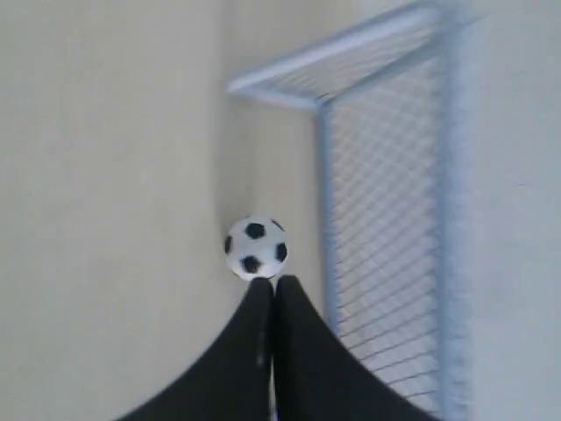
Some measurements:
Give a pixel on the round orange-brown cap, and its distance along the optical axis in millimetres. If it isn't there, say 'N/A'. N/A
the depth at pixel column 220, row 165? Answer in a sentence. The camera is separated from pixel column 220, row 165 by 222 mm.
